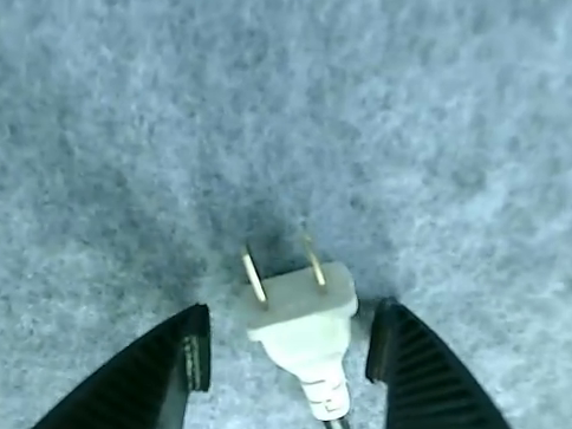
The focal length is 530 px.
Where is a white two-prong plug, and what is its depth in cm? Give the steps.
Position in the image: (301, 309)
Edge pixels: (254, 341), (349, 322)
Apparent size = sqrt((349 - 254)**2 + (341 - 322)**2) = 97 px
Physical size ~ 2.0 cm
Depth = focal length * physical size / apparent size = 530 * 2.0 / 97 = 10.9 cm
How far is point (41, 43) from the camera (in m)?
0.098
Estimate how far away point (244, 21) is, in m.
0.093
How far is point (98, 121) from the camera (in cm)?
10.3
